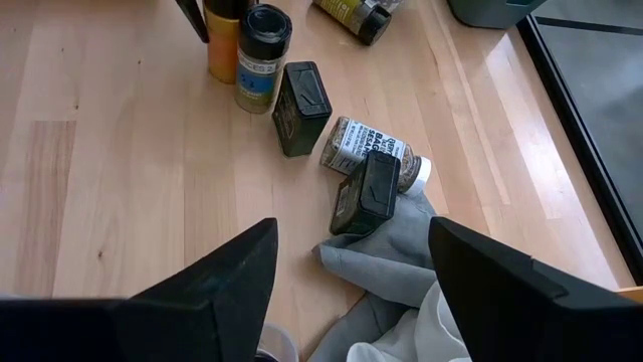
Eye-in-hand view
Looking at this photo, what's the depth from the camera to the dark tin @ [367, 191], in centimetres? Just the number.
26.3
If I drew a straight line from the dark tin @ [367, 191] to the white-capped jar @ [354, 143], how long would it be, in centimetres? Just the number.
7.6
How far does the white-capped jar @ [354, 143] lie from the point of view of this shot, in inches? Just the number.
12.7
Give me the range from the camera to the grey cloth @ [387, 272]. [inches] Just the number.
9.9
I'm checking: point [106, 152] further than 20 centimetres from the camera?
Yes
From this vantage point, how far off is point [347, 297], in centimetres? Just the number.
30.6
